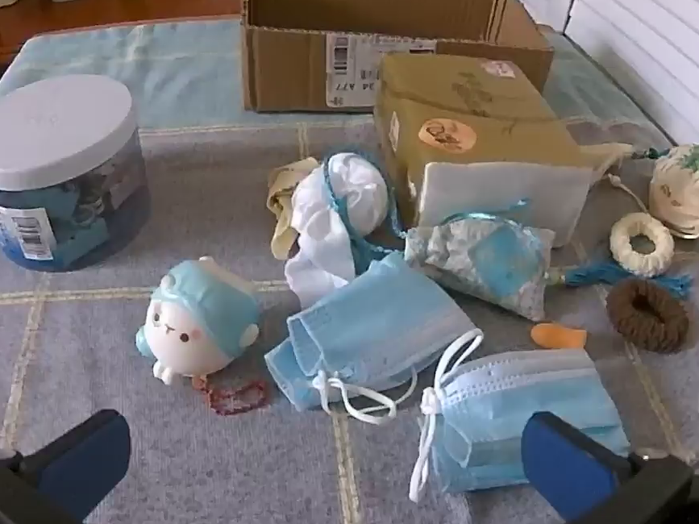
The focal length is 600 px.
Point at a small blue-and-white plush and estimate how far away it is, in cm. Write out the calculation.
Pixel: (197, 326)
Endpoints: (151, 298), (244, 353)
Size in the image = √((244 − 151)² + (353 − 298)²) = 108 px
Real size ≈ 4.5 cm
Distance = focal length × real size / size in the image = 600 × 4.5 / 108 = 25.0 cm
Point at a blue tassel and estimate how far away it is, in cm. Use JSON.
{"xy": [597, 272], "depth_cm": 31.2}
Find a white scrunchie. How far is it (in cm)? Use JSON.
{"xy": [642, 243], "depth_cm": 33.4}
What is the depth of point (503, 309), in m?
0.296
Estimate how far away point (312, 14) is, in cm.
49.3
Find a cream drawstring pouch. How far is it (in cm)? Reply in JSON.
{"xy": [693, 189], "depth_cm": 34.4}
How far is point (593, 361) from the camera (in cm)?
27.4
